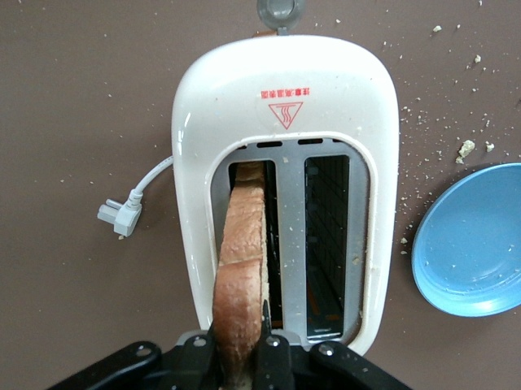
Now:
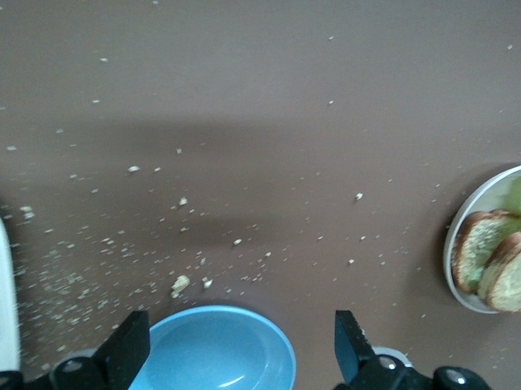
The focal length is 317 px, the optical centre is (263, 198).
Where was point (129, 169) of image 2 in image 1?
[433, 30]
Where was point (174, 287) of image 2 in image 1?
[461, 151]
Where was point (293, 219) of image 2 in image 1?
out of view
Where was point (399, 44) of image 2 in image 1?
out of view
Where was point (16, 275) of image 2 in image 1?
hidden
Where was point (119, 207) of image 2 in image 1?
[420, 72]
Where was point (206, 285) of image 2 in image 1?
[489, 148]
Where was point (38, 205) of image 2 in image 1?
hidden
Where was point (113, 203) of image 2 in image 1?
[415, 69]
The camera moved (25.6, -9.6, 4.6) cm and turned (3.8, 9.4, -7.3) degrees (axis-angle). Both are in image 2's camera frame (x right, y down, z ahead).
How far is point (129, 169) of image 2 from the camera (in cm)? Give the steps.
In image 1: (433, 30)
Lens distortion: small
Corrected for the turn = (433, 30) rotated by (-3.8, -9.4, 7.3) degrees = (384, 84)
Parallax in x = 384 - 129 = 255 px
Pixels from centre = 384 - 263 = 121 px
Depth = (focal length * move right - pixels from centre * move ahead) / parallax = (317 * 25.6 - 121 * 4.6) / 255 = (8115.2 - 556.6) / 255 = 7558.6 / 255 = 29.6 cm
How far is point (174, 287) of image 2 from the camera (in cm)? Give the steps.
In image 1: (461, 151)
Lens distortion: small
Corrected for the turn = (461, 151) rotated by (-3.8, -9.4, 7.3) degrees = (397, 195)
Parallax in x = 397 - 174 = 223 px
Pixels from centre = 397 - 263 = 134 px
Depth = (focal length * move right - pixels from centre * move ahead) / parallax = (317 * 25.6 - 134 * 4.6) / 223 = (8115.2 - 616.4) / 223 = 7498.8 / 223 = 33.6 cm
